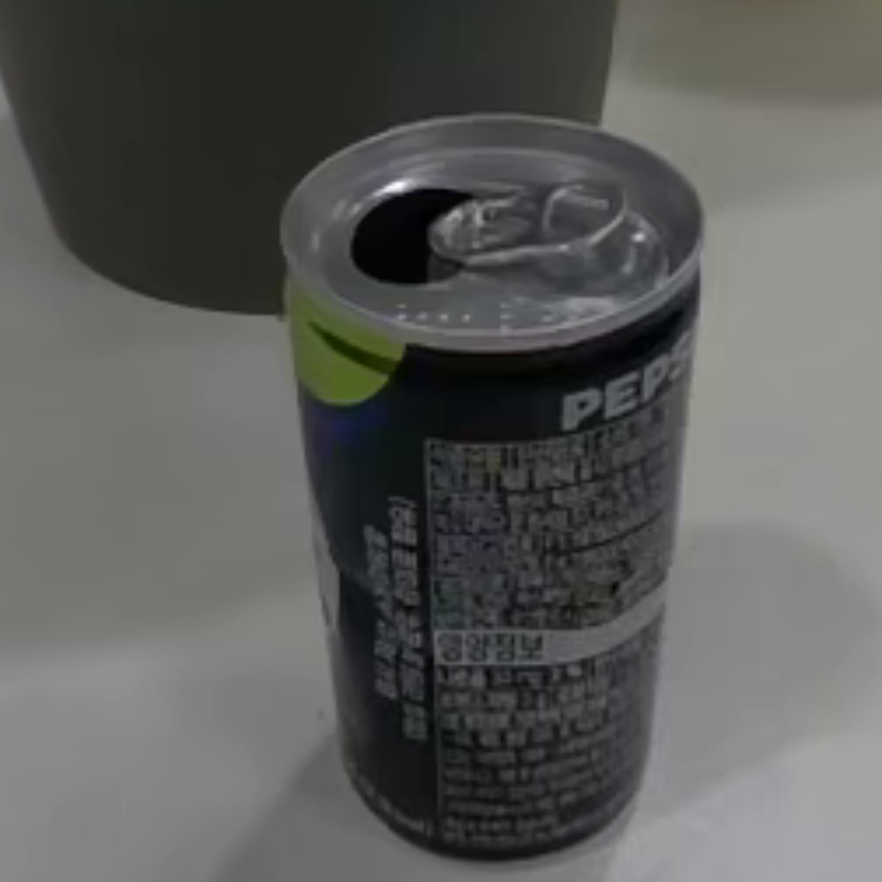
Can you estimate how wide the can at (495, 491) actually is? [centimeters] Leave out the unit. 4.9
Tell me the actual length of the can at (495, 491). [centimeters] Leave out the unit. 11.3
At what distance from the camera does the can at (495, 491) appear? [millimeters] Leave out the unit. 168
